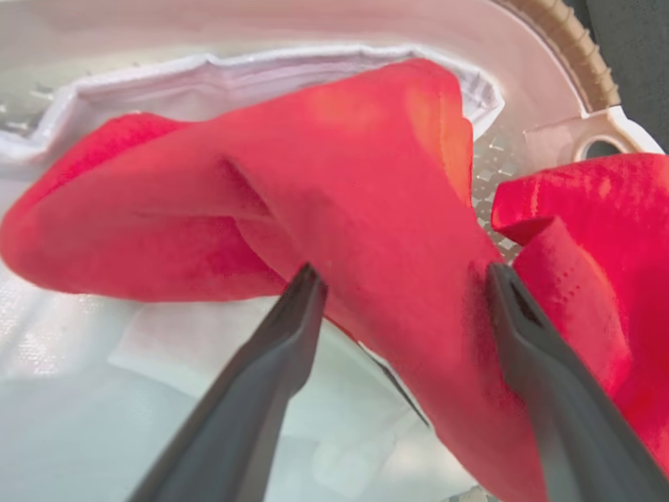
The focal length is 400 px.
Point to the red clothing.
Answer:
(380, 200)

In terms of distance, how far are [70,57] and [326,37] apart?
0.231ft

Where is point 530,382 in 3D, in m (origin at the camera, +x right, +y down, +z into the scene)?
(0.038, 0.026, 0.072)

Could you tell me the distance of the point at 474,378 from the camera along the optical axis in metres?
0.09

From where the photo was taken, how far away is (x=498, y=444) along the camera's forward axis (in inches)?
3.37

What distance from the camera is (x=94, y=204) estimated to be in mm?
109

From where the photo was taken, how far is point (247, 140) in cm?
10.0

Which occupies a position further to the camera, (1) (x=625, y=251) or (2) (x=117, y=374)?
(2) (x=117, y=374)

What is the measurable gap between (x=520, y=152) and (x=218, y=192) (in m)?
0.12

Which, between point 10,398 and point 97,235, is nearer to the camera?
point 97,235

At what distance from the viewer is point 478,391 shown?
0.09 meters

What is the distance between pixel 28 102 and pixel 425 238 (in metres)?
0.11

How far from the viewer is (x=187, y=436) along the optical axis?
6.4cm

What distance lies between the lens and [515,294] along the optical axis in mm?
86

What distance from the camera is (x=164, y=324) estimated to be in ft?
0.55

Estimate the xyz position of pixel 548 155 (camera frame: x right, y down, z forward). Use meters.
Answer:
(0.087, -0.039, 0.149)

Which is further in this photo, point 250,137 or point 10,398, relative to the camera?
point 10,398

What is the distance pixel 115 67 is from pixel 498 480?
0.15 meters
